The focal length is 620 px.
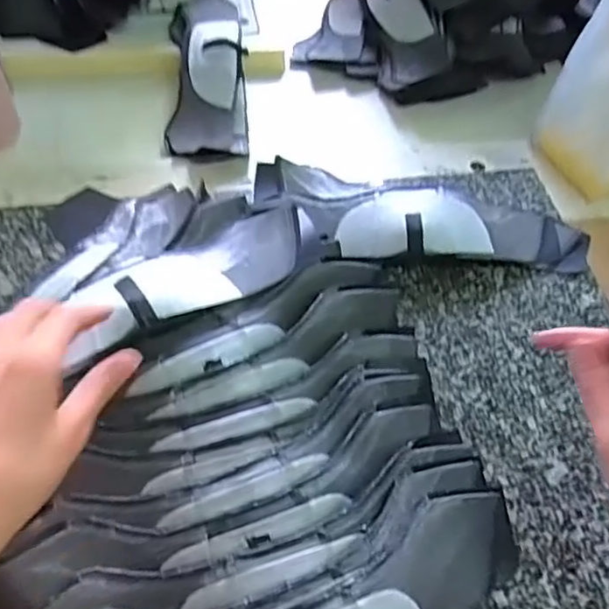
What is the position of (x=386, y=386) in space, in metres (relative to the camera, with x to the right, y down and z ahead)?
(0.063, 0.063, 0.479)

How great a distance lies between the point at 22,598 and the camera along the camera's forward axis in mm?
402

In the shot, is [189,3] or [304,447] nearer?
[304,447]

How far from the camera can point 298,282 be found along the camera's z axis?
1.662ft

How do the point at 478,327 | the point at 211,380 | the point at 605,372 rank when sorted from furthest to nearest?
the point at 478,327, the point at 211,380, the point at 605,372

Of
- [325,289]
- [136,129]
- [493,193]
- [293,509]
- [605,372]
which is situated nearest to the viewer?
[605,372]

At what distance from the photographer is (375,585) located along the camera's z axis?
388 mm

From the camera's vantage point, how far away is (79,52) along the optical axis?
0.82 metres

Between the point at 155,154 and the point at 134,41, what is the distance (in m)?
0.22

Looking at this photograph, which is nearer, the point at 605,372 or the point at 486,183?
the point at 605,372

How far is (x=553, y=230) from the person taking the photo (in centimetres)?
64.0

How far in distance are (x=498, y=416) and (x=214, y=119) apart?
48.3 centimetres

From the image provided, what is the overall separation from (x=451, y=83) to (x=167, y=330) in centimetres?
56.4

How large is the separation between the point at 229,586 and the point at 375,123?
1.945 ft

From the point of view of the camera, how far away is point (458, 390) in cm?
52.5

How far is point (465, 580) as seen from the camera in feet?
1.41

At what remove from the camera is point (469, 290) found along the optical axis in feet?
1.94

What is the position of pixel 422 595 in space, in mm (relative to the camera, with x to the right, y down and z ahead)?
(78, 193, 410)

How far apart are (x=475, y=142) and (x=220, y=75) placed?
325 mm

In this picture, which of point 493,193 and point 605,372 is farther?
point 493,193

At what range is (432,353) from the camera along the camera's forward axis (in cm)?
54.7

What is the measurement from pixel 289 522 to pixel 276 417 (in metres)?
0.07

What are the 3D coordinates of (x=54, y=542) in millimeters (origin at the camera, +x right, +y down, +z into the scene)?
(-162, 155, 409)
